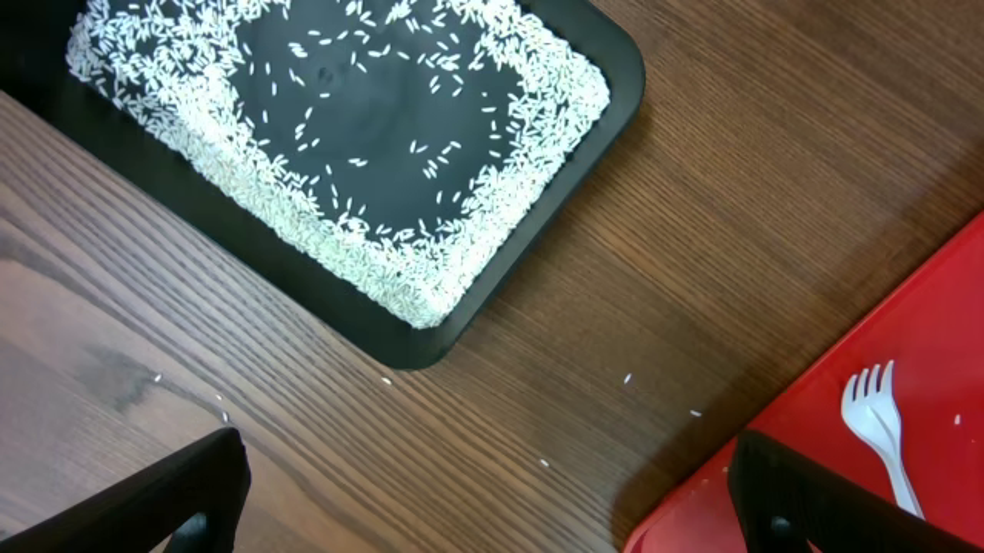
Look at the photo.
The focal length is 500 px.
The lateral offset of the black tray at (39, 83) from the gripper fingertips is 231 millimetres to the left.
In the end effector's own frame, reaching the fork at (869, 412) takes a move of 204 millimetres to the right, 110 millimetres down and 137 millimetres forward.
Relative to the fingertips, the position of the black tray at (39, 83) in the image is higher.
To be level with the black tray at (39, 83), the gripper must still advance 199 millimetres.
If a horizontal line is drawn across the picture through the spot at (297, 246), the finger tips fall below it.
